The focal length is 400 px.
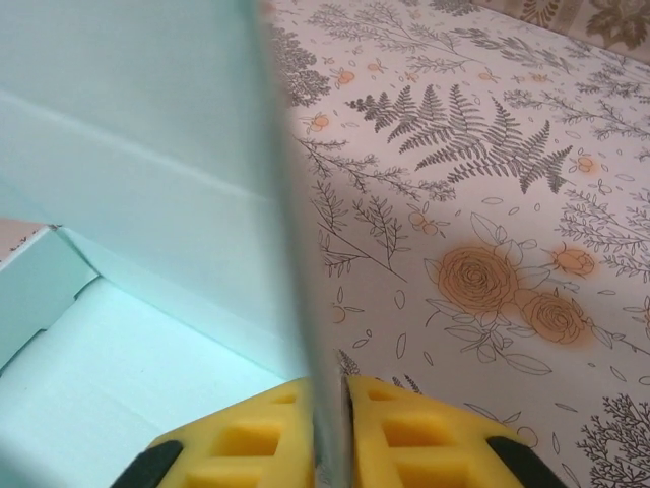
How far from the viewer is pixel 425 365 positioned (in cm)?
18.5

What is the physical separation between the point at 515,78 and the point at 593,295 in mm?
192

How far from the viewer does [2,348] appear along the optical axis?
181 mm

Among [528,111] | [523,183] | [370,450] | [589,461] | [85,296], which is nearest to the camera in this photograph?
[370,450]

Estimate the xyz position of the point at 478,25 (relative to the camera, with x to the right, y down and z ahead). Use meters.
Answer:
(0.138, -0.199, 0.359)

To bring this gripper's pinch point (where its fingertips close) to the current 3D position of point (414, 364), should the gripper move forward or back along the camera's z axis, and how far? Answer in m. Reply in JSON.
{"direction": "forward", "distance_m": 0.092}

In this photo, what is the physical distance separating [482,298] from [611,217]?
10.3 cm

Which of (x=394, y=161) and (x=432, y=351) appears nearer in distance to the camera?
(x=432, y=351)

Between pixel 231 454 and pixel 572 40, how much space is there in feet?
1.376

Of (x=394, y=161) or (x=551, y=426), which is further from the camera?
(x=394, y=161)

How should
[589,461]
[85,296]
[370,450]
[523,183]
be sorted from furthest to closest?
[523,183] > [85,296] > [589,461] > [370,450]

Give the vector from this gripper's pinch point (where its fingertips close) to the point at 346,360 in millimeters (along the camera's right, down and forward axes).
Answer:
(8, 19, 93)

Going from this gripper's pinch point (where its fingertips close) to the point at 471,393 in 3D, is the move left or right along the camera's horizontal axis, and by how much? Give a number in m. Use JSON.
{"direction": "right", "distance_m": 0.063}

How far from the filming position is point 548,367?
0.183 meters

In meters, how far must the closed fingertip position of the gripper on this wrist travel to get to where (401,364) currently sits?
0.100

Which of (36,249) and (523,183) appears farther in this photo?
(523,183)

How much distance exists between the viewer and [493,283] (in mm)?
209

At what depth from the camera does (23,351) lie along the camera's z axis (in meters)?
0.191

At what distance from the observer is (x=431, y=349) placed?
189mm

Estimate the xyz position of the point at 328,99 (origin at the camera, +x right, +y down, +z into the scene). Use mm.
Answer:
(0, -109, 300)

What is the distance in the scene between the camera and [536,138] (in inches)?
10.73

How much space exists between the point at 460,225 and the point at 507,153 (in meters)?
0.074

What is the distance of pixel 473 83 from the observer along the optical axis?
0.309m

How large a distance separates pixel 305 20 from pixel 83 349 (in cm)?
32.9

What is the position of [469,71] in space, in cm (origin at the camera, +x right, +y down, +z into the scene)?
(11.5, -13.9, 31.9)

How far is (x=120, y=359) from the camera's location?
187 mm

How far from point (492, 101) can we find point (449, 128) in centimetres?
4.9
